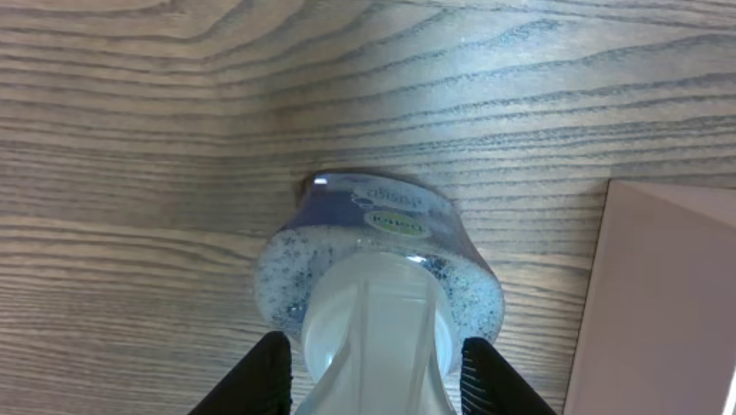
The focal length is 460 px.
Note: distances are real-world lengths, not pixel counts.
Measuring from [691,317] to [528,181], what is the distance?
9.6 centimetres

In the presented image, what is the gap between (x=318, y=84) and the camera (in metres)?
0.229

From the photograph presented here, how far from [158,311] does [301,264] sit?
0.492 ft

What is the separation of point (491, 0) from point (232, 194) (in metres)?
0.162

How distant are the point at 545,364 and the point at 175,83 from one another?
9.88 inches

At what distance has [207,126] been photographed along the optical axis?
236 mm

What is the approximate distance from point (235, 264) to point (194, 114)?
0.081 m

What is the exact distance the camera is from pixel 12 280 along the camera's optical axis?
0.259 meters

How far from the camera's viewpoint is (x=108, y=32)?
0.226 m

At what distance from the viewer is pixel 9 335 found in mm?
268

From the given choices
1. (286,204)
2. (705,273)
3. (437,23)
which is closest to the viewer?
(705,273)

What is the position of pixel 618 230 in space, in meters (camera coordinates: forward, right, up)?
(0.226, 0.125, -0.011)

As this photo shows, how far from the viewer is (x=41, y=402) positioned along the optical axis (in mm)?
277

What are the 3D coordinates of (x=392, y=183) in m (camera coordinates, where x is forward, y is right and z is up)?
(0.234, 0.012, 0.012)

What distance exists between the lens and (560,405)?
270mm

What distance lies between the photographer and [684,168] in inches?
9.22

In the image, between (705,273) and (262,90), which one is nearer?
(705,273)

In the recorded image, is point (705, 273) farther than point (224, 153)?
No

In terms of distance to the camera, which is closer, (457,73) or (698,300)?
(698,300)

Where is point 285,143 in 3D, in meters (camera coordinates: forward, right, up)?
(0.237, -0.042, 0.033)

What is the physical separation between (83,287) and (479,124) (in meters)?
0.231

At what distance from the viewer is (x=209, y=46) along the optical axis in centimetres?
22.6

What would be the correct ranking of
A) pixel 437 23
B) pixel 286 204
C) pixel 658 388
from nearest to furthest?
pixel 658 388, pixel 437 23, pixel 286 204
